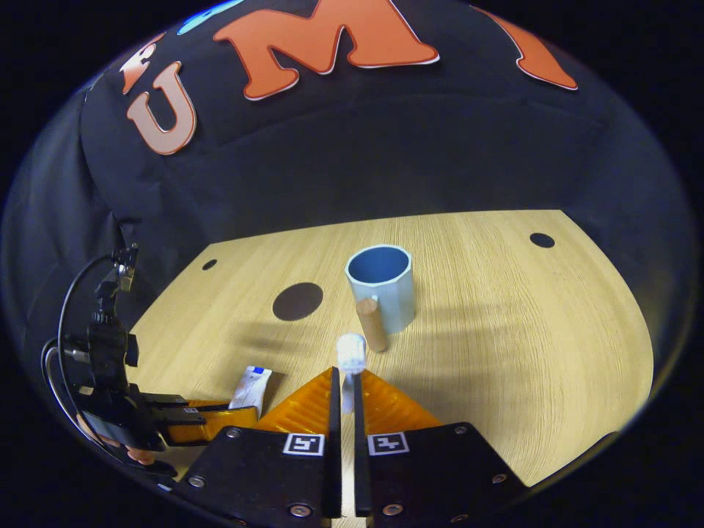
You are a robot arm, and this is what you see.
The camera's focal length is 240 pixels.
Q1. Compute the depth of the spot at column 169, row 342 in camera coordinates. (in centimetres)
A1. 38.9 centimetres

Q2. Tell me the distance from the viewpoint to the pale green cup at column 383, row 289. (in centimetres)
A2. 23.2 centimetres

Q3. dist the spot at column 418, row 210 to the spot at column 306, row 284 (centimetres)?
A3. 32.6 centimetres

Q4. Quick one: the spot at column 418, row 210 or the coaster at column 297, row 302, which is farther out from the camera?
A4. The spot at column 418, row 210

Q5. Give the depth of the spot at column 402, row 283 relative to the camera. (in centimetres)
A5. 23.7 centimetres

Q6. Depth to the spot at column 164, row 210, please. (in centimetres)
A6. 55.5 centimetres

